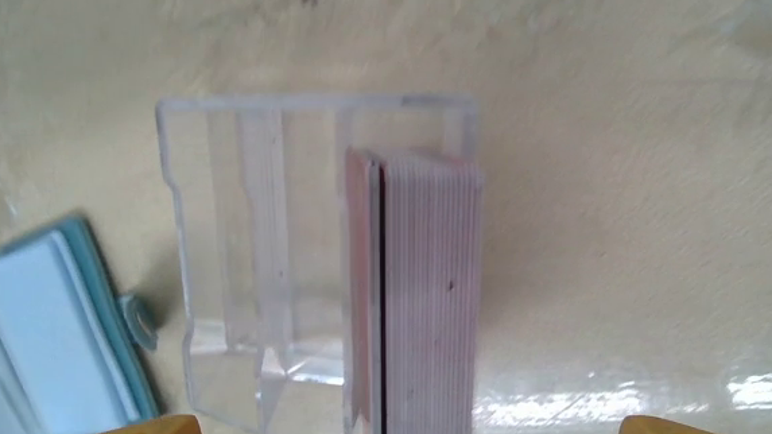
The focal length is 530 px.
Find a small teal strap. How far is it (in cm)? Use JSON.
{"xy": [136, 316], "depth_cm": 23.8}
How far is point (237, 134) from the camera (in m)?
0.202
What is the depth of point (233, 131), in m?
0.202
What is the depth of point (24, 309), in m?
0.257
